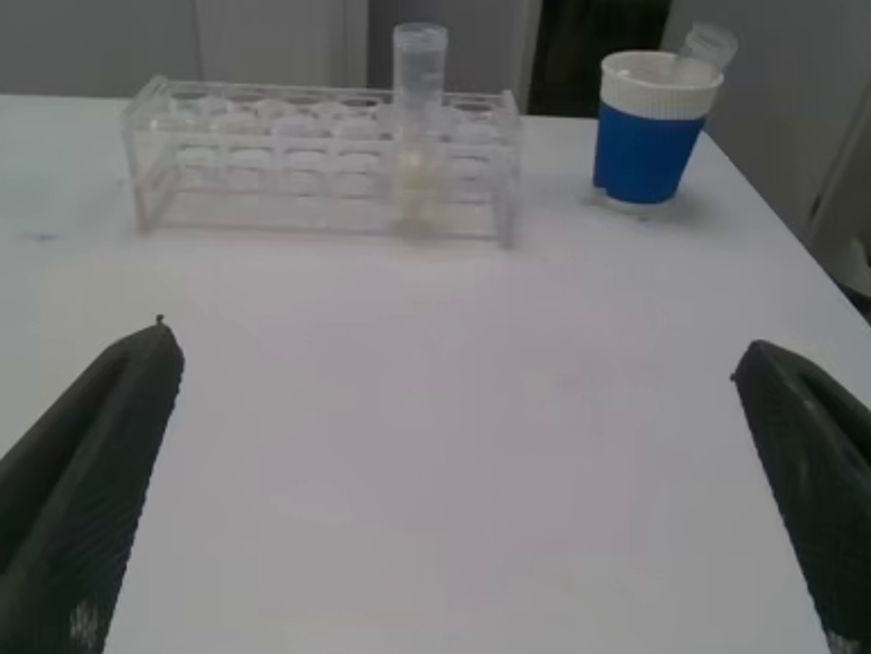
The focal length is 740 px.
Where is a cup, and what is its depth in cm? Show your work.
Position in the image: (657, 91)
Endpoints: (651, 209), (664, 53)
Apparent size = √((664 − 651)² + (209 − 53)²) = 157 px
True size ≈ 10.5 cm
Distance = focal length × true size ÷ apparent size = 740 × 10.5 ÷ 157 = 49.5 cm
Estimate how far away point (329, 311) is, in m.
0.40
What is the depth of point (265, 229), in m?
0.47
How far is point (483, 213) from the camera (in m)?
0.49
